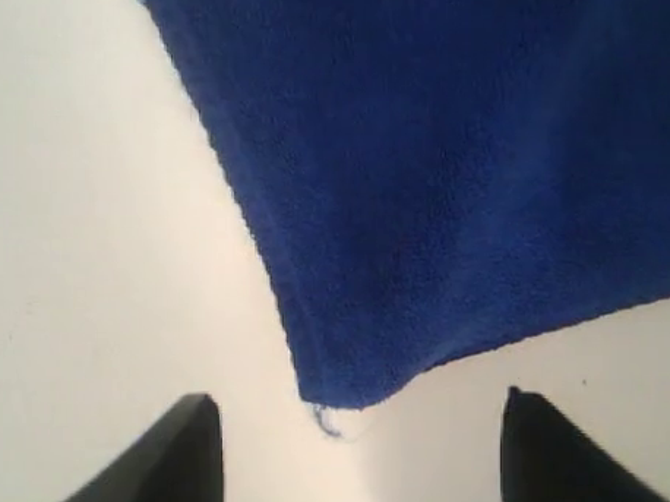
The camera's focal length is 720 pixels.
<question>Range to pixel (558, 215)?</question>
<answer>around 6.5 in</answer>
<question>Range to pixel (625, 410)?</question>
<answer>around 7.4 in</answer>
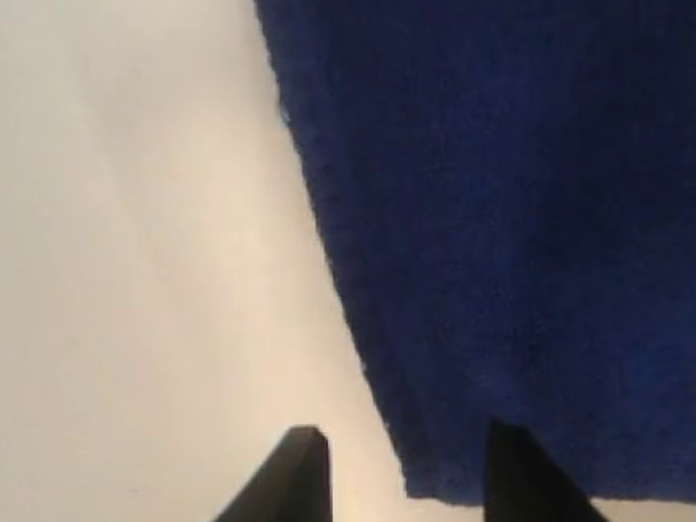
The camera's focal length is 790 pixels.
<question>Range to pixel (397, 322)?</question>
<answer>around 5.3 in</answer>
<question>Range to pixel (338, 248)?</question>
<answer>around 5.1 in</answer>
